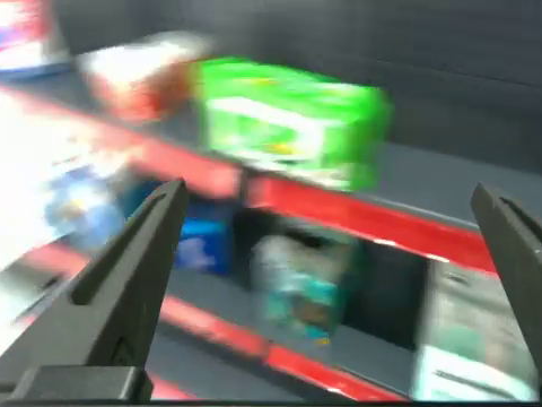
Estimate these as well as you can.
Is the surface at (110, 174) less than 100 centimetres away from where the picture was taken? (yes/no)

yes

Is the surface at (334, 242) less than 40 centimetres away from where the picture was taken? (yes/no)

no

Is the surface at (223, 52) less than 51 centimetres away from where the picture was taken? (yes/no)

no

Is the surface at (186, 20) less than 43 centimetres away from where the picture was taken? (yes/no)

no

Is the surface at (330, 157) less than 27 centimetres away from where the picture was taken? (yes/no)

no

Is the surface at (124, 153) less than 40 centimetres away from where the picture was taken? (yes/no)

no

